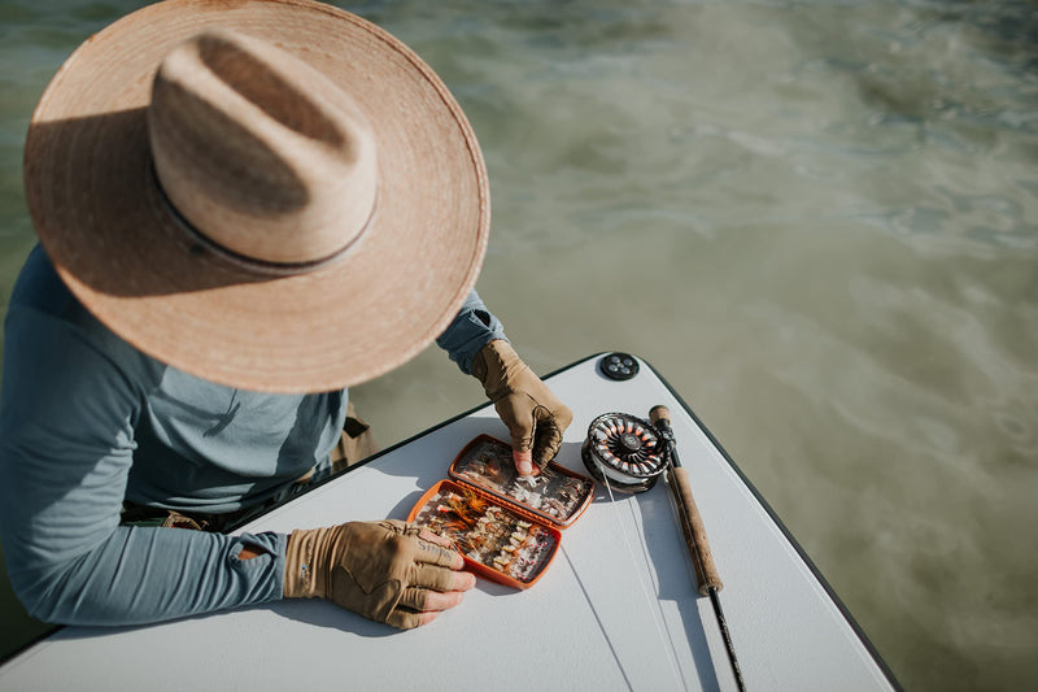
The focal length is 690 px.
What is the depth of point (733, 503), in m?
0.884
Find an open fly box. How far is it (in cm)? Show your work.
Pixel: (502, 512)
Endpoints: (419, 500), (574, 521)
Span in the image = sqrt((574 - 419)^2 + (521 - 500)^2) = 156 px
Actual span: about 19.1 cm
Depth = focal length * actual span / span in the image = 690 * 19.1 / 156 = 84.5 cm
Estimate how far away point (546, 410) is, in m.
0.923
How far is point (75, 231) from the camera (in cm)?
54.1
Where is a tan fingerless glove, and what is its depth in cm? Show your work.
Pixel: (367, 569)
Endpoints: (286, 560), (452, 578)
Span in the image = sqrt((452 - 286)^2 + (578 - 560)^2) = 167 px
Actual span: about 18.2 cm
Depth = focal length * actual span / span in the image = 690 * 18.2 / 167 = 75.2 cm
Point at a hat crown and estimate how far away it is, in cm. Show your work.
Pixel: (260, 152)
Endpoints: (169, 53), (350, 243)
Span in the image = sqrt((350 - 169)^2 + (243 - 53)^2) = 262 px
Actual span: about 20.5 cm
Depth = focal length * actual span / span in the image = 690 * 20.5 / 262 = 54.0 cm
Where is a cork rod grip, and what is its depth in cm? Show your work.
Pixel: (694, 532)
Endpoints: (674, 466), (709, 592)
Span in the image = sqrt((709 - 674)^2 + (592 - 466)^2) = 131 px
Actual span: about 15.5 cm
Depth = focal length * actual span / span in the image = 690 * 15.5 / 131 = 81.6 cm
